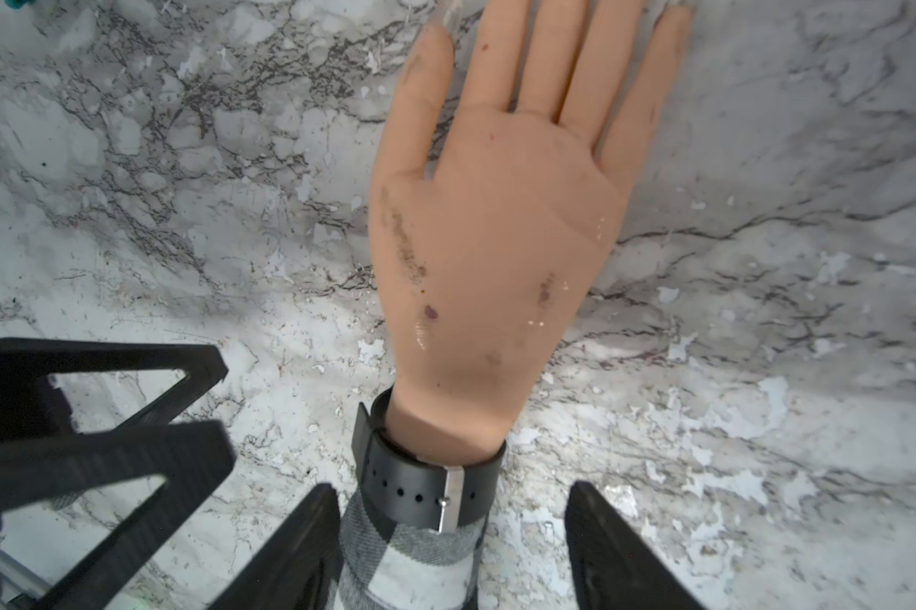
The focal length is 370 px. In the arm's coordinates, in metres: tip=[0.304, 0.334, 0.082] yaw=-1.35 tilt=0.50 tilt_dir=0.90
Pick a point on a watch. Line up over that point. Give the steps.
Watch: pixel (434, 497)
Spot straight below the gripper: (476, 444)
Offset right in the image ~ -0.012 m
Offset up in the image ~ -0.015 m
Image right, in the arm's axes = (cos(yaw), sin(yaw)) = (cos(-1.35), sin(-1.35)) = (0.219, -0.976)
Image up, in the arm's axes = (-sin(yaw), cos(yaw)) = (0.976, 0.219)
Move = offset right * image right + offset up * image up = -0.012 * (0.219, -0.976) + (-0.015) * (0.976, 0.219) = (-0.017, 0.008) m
Goal = tip + move = (0.304, 0.334) + (-0.017, 0.008) = (0.287, 0.342) m
Length of the move = sqrt((-0.017)**2 + 0.008**2) = 0.019 m
Lined up before the move (within 0.02 m)? 0.019 < 0.02, so yes
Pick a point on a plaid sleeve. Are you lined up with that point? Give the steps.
Plaid sleeve: pixel (408, 569)
Spot straight below the gripper: (476, 444)
Offset right in the image ~ -0.022 m
Offset up in the image ~ -0.041 m
Image right, in the arm's axes = (cos(yaw), sin(yaw)) = (cos(-1.35), sin(-1.35)) = (0.219, -0.976)
Image up, in the arm's axes = (-sin(yaw), cos(yaw)) = (0.976, 0.219)
Move = offset right * image right + offset up * image up = -0.022 * (0.219, -0.976) + (-0.041) * (0.976, 0.219) = (-0.045, 0.012) m
Goal = tip + move = (0.304, 0.334) + (-0.045, 0.012) = (0.259, 0.346) m
Length of the move = sqrt((-0.045)**2 + 0.012**2) = 0.047 m
Lined up (within 0.02 m)? 0.047 >= 0.02, so no
